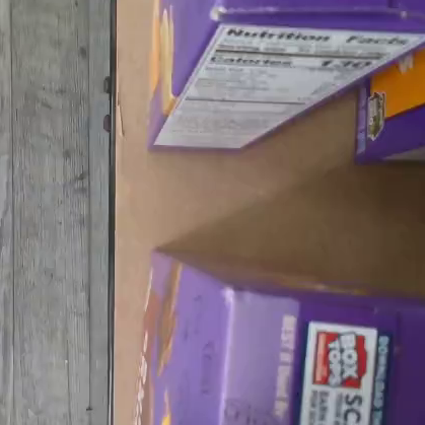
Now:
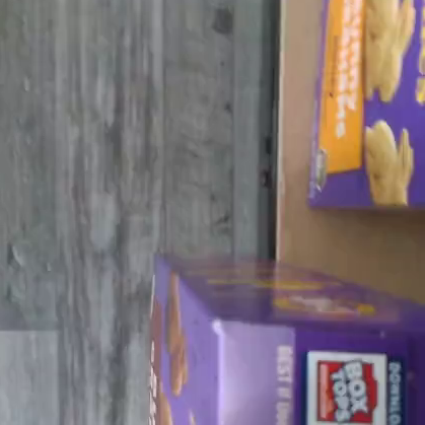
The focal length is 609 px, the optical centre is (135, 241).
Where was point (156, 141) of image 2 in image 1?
[2, 89]
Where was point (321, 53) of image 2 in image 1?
out of view
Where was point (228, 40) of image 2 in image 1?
out of view
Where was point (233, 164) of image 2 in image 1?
[89, 117]
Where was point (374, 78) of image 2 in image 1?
out of view
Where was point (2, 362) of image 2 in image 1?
out of view
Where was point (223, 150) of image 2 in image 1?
[78, 101]
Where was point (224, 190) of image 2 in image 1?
[79, 145]
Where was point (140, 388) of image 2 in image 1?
out of view
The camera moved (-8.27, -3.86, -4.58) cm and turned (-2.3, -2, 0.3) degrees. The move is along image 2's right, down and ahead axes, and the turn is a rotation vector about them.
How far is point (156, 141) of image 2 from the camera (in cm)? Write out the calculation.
Same point in image 1: (2, 89)
Lens distortion: small
Without the rotation = (2, 89) rotated by (2.3, 2, -0.3) degrees = (22, 65)
Parallax in x = 22 - 156 = -134 px
Pixels from centre = 22 - 135 = -113 px
Depth = (focal length · move right - pixels from centre · move ahead) / parallax = (609 · (-8.27) - (-113) · (-4.58)) / (-134) = (-5036.43 - 517.54) / (-134) = -5553.97 / (-134) = 41.4 cm
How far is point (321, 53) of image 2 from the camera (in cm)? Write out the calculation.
Same point in image 1: out of view, so can't triangulate
Depth ≈ 33.5 cm
